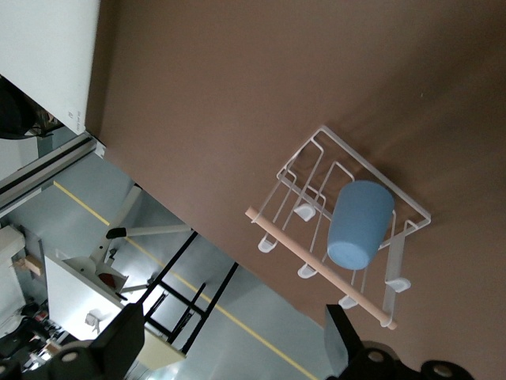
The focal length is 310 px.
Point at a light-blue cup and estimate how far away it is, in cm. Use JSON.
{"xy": [360, 223], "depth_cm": 38.1}
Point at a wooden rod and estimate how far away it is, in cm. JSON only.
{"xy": [316, 266], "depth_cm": 39.1}
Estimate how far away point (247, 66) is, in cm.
44.0
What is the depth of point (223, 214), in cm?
68.1
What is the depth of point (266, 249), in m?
0.429
